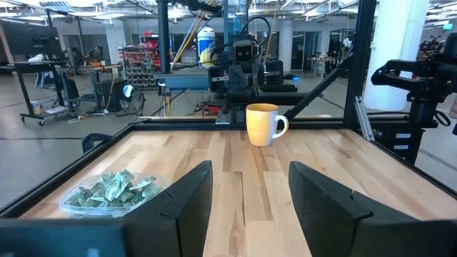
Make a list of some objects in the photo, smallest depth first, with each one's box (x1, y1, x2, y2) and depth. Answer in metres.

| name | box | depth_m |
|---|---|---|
| clear plastic container | [59, 173, 169, 218] | 0.304 |
| green tea bag | [119, 190, 135, 203] | 0.316 |
| green tea bag | [129, 192, 144, 205] | 0.322 |
| green tea bag | [65, 192, 79, 206] | 0.324 |
| green tea bag | [78, 187, 92, 206] | 0.330 |
| green tea bag | [141, 183, 161, 198] | 0.338 |
| green tea bag | [91, 181, 104, 193] | 0.348 |
| green tea bag | [101, 172, 115, 186] | 0.354 |
| yellow mug | [246, 104, 288, 146] | 0.482 |
| black rolling cart | [13, 61, 69, 126] | 2.779 |
| black monitor | [1, 21, 62, 59] | 2.866 |

